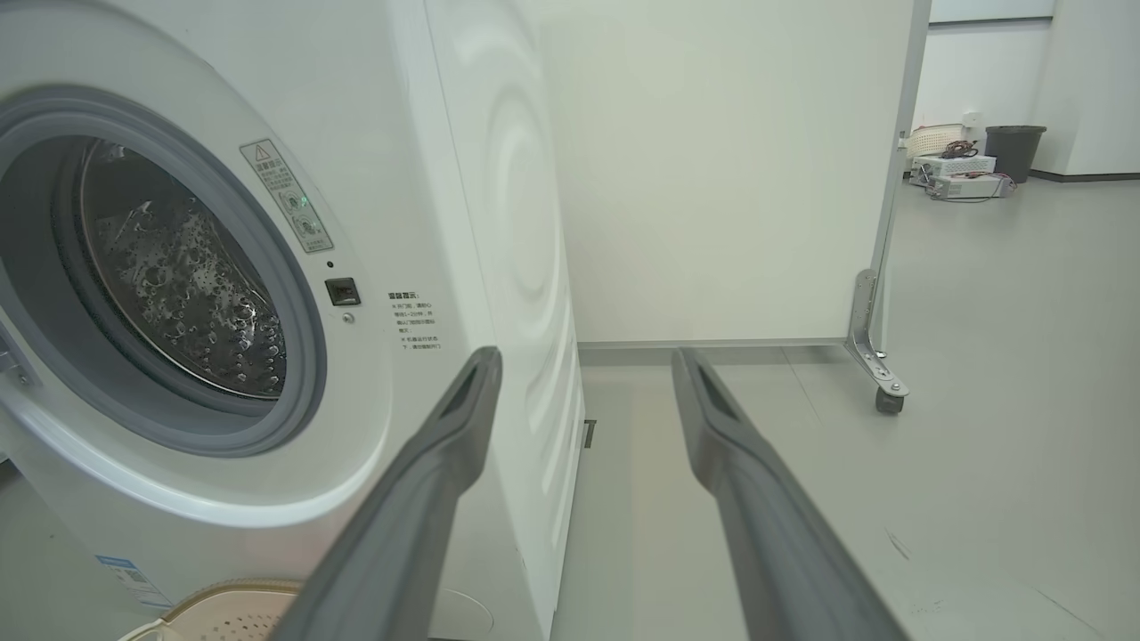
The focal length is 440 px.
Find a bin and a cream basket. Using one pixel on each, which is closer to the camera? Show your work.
Bin: pixel (1014, 148), depth ≈ 258.8 cm
Cream basket: pixel (222, 596), depth ≈ 49.4 cm
Compare the depths: 49.4 < 258.8
Closer to the camera: cream basket
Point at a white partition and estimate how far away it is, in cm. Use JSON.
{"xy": [712, 161], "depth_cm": 83.6}
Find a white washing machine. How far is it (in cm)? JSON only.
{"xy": [499, 178], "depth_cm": 40.4}
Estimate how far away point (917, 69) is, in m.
0.713
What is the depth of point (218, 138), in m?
0.294
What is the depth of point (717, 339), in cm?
100.9
